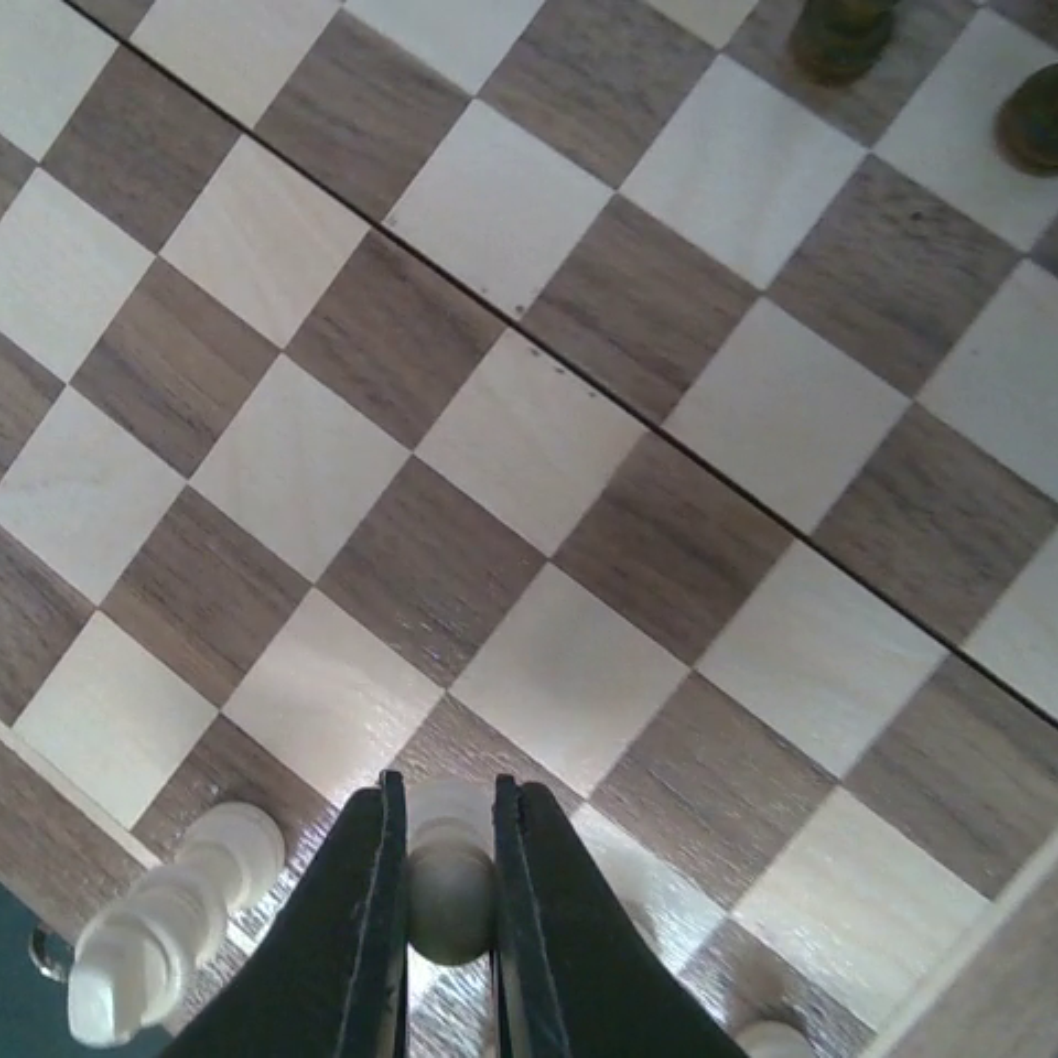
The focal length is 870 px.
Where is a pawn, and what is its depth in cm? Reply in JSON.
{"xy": [840, 38], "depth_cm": 13.8}
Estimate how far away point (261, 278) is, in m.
0.16
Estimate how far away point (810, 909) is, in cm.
14.5
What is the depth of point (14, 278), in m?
0.17
